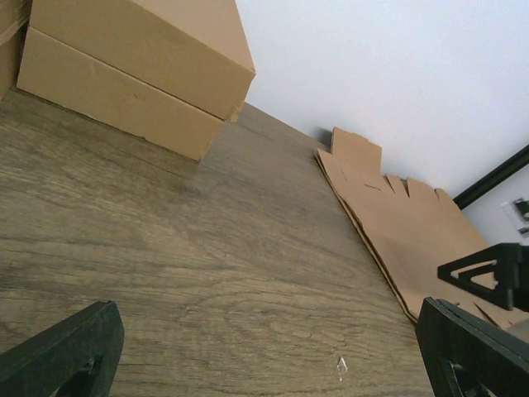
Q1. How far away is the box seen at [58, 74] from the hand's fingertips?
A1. about 306 millimeters

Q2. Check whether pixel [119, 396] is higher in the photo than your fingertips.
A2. no

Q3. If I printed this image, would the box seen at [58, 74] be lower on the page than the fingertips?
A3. no

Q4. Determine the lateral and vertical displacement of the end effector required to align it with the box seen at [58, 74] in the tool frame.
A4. left: 188 millimeters and up: 54 millimeters

